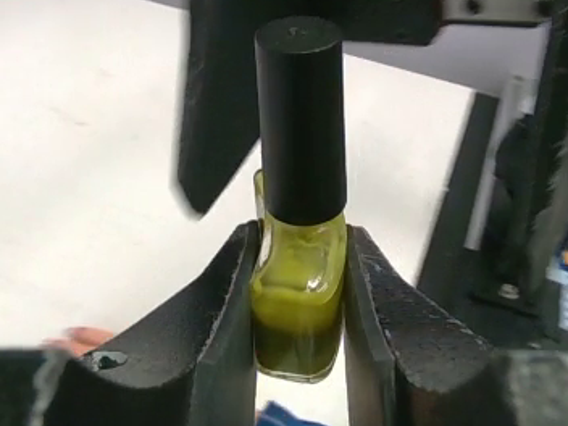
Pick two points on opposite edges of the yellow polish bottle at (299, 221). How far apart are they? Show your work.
Actual size ≈ 6.5 cm
Endpoints: (295, 379), (305, 18)
Size in the image = √((305 - 295)² + (379 - 18)²) = 361 px
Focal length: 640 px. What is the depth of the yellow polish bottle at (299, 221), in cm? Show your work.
Distance = focal length · actual size / size in the image = 640 · 6.5 / 361 = 11.5 cm
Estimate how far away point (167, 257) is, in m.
0.595
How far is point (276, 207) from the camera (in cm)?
11.7
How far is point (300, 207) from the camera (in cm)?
11.5
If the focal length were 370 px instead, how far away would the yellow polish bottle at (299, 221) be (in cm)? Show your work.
Distance = focal length · actual size / size in the image = 370 · 6.5 / 361 = 6.7 cm
